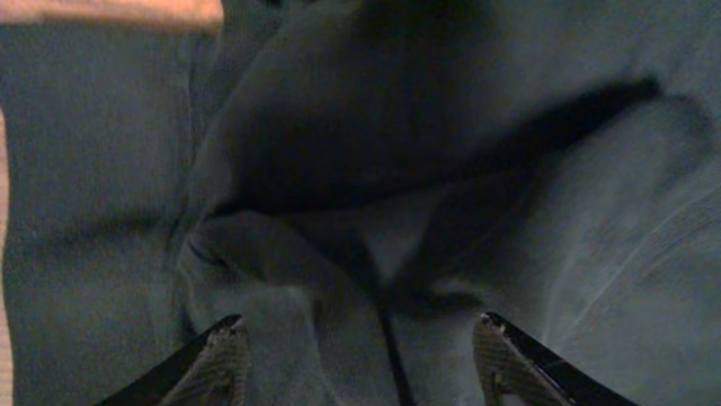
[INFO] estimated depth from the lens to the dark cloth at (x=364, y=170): 14.8 centimetres
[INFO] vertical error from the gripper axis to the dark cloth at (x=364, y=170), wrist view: 1.9 centimetres up
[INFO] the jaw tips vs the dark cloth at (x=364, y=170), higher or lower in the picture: lower
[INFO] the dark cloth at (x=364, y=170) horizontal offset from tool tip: 0.1 centimetres to the right
